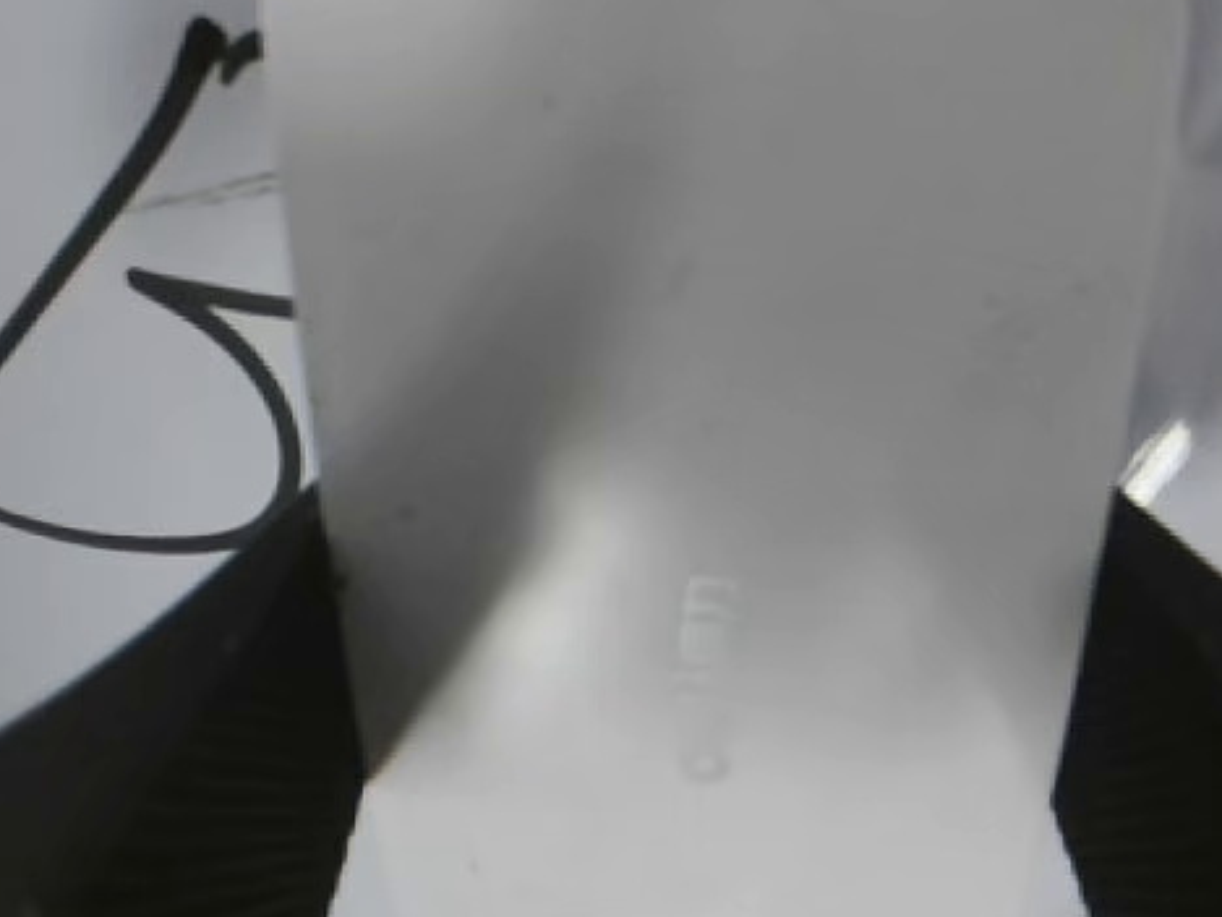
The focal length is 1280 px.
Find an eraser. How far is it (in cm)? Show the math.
Pixel: (724, 309)
Opposite edges: (306, 376), (1131, 376)
Size in the image = 1131 - 306 = 825 px
Actual size ≈ 6.4 cm
Depth = focal length * actual size / size in the image = 1280 * 6.4 / 825 = 9.9 cm
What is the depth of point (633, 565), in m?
0.106
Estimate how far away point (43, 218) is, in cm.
14.4
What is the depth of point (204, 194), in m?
0.140
